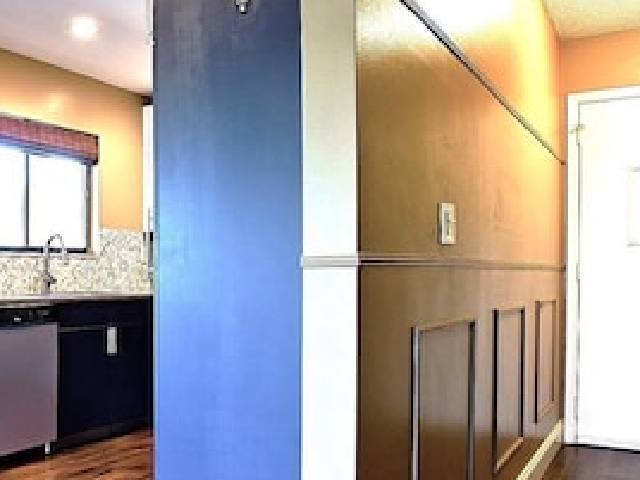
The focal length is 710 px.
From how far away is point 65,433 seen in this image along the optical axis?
3.85m

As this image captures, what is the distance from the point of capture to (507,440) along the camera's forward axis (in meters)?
3.04

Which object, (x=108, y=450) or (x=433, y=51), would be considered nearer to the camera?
(x=433, y=51)

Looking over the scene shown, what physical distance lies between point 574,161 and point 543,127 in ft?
2.48

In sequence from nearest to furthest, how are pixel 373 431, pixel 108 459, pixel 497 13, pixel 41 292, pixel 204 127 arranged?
1. pixel 373 431
2. pixel 204 127
3. pixel 497 13
4. pixel 108 459
5. pixel 41 292

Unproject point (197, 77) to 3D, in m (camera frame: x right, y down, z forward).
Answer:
(-0.36, -0.46, 2.02)

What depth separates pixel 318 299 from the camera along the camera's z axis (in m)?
1.60

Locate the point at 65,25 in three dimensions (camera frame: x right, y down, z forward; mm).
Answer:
(-1448, -1225, 3894)

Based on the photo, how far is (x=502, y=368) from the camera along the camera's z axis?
116 inches

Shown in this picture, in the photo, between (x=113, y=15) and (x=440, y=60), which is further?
(x=113, y=15)

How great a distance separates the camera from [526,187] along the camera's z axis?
140 inches

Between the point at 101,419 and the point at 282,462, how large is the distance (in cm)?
259

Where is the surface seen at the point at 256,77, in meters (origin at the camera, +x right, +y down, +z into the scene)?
(-0.18, -0.43, 1.92)

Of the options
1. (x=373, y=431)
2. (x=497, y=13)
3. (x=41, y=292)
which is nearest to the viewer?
(x=373, y=431)

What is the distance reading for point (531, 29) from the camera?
3.75 metres

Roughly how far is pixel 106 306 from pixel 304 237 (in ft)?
9.42

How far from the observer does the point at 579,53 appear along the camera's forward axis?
4.76 meters

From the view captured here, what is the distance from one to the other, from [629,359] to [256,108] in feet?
11.3

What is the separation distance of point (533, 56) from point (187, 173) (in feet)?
7.77

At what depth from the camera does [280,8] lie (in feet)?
6.21

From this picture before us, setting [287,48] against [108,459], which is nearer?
[287,48]

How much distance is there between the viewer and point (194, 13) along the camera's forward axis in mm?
2038

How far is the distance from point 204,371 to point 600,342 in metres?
3.29
